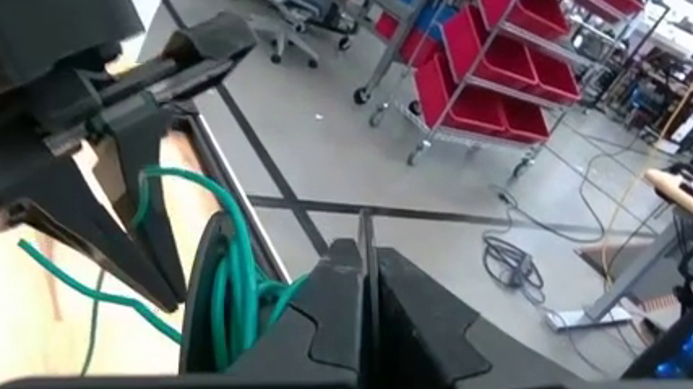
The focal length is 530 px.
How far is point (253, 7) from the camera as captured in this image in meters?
4.046

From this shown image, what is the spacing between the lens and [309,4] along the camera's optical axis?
3.538 m

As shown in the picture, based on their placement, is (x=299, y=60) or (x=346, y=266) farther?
(x=299, y=60)

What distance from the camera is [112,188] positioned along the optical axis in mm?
215

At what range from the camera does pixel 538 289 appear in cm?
258.8

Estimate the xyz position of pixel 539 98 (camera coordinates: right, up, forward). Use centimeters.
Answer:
(123.6, 62.3, 342.4)

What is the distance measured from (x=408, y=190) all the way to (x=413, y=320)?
276.8 centimetres

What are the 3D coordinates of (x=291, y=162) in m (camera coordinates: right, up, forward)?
(-0.265, 0.150, 2.467)

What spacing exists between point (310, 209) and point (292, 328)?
7.048 ft

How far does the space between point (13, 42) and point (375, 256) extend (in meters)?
0.121

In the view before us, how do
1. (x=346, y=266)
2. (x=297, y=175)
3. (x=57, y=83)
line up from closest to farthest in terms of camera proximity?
(x=346, y=266) < (x=57, y=83) < (x=297, y=175)

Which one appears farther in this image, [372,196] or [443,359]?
[372,196]

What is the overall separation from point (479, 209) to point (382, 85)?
1182 mm

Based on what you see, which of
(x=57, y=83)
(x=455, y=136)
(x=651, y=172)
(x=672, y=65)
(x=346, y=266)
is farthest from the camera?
(x=672, y=65)

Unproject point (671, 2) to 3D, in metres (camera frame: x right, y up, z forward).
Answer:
(3.096, 1.842, 5.096)

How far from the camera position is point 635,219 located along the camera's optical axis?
4.185 metres

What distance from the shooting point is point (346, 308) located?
0.075m

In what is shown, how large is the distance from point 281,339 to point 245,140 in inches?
95.57

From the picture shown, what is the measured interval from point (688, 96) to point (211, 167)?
5819 millimetres

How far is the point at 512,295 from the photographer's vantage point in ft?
7.935

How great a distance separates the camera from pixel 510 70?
3142 millimetres

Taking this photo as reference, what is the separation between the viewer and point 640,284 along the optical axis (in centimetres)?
263.8

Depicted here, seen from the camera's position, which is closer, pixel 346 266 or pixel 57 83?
pixel 346 266
